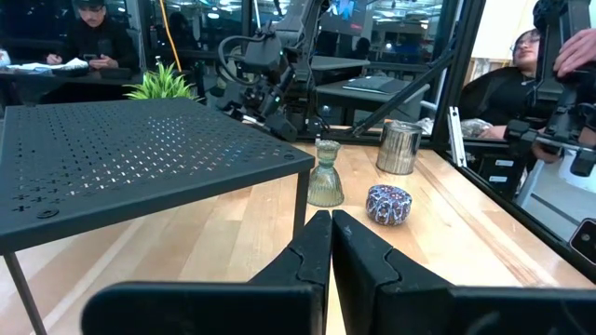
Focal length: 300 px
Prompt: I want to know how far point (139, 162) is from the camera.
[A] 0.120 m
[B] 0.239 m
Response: [B]

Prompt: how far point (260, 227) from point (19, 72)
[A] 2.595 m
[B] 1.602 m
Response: [A]

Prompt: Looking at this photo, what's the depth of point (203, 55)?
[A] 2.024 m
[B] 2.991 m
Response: [B]

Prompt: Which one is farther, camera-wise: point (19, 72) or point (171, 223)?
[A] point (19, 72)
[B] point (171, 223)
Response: [A]

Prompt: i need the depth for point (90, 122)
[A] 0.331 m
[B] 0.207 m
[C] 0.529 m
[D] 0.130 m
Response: [A]

